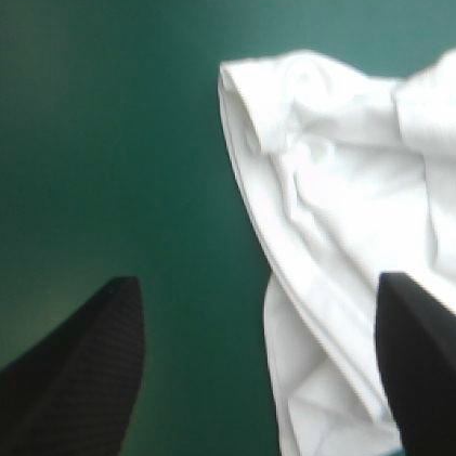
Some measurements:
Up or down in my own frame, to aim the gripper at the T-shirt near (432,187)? down
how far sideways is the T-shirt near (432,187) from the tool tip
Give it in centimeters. 10.5 centimeters to the right
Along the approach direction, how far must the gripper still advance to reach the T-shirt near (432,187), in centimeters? 19.1 centimeters
